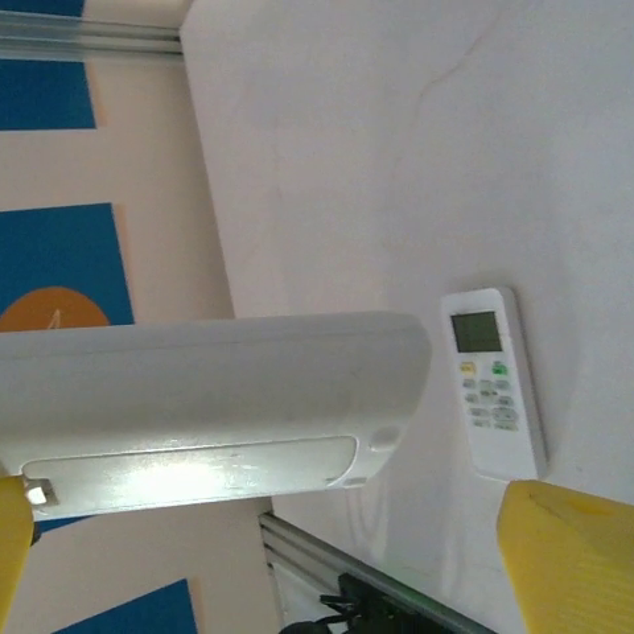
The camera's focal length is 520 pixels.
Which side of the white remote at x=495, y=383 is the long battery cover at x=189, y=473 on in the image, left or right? Left.
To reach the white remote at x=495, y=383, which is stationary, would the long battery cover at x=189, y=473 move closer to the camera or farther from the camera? Farther.
